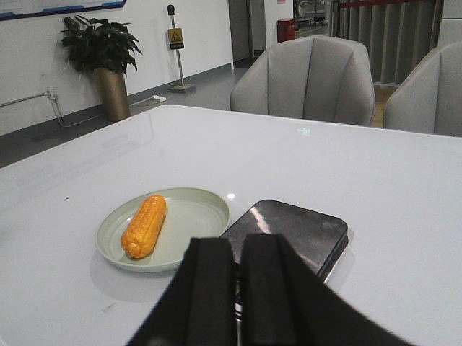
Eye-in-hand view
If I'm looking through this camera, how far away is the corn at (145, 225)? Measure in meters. 0.493 meters
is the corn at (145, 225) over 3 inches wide No
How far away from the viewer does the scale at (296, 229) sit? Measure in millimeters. 463 millimeters
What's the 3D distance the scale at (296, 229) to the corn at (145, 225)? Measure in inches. 8.1 inches
